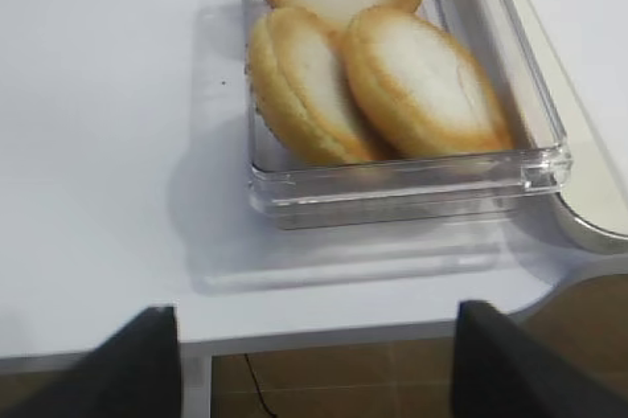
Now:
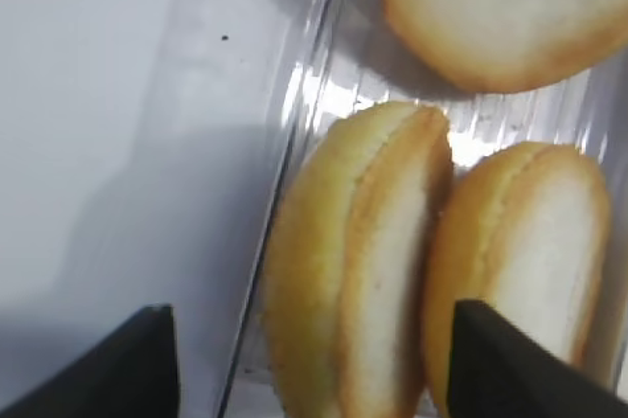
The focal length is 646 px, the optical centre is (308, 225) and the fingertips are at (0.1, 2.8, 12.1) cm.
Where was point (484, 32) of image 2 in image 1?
[345, 7]
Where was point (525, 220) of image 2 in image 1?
[381, 28]
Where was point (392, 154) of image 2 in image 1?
[287, 14]
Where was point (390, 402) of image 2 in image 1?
[346, 122]
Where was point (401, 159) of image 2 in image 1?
[296, 19]
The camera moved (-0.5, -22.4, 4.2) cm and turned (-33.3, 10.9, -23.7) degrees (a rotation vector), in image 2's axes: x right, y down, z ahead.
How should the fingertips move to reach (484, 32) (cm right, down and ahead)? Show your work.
Same point in image 1: (345, 7)
Lens distortion: small
Without the rotation = (345, 7) rotated by (33.3, -10.9, 23.7) degrees = (441, -548)
Disparity in y = -548 - 32 = -580 px
Pixels from centre = -548 - 225 = -773 px
Depth = (focal length * move down - pixels from centre * move ahead) / disparity = (646 * (-22.4) - (-773) * 4.2) / (-580) = (-14470.4 - (-3246.6)) / (-580) = -11223.8 / (-580) = 19.4 cm
Right of the camera = (x - centre x) * depth / focal length = (484 - 308) * 19.4 / 646 = 5.3 cm
Down from the camera = (y - centre y) * depth / focal length = (32 - 225) * 19.4 / 646 = -5.8 cm
From the fingertips = (right, down, depth) - fingertips = (5.3, -5.8, 19.4) - (0.1, 2.8, 12.1) = (5.2, -8.6, 7.3) cm
Is that point where the fingertips would close? no
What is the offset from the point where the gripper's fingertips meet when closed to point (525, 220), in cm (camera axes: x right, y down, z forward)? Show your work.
Same point in image 1: (381, 28)
Lens distortion: small
Without the rotation = (381, 28) rotated by (33.3, -10.9, 23.7) degrees = (468, -474)
Disparity in y = -474 - 220 = -694 px
Pixels from centre = -474 - 225 = -699 px
Depth = (focal length * move down - pixels from centre * move ahead) / disparity = (646 * (-22.4) - (-699) * 4.2) / (-694) = (-14470.4 - (-2935.8)) / (-694) = -11534.6 / (-694) = 16.6 cm
Right of the camera = (x - centre x) * depth / focal length = (525 - 308) * 16.6 / 646 = 5.6 cm
Down from the camera = (y - centre y) * depth / focal length = (220 - 225) * 16.6 / 646 = -0.1 cm
From the fingertips = (right, down, depth) - fingertips = (5.6, -0.1, 16.6) - (0.1, 2.8, 12.1) = (5.5, -2.9, 4.5) cm
Is that point where the fingertips would close? no
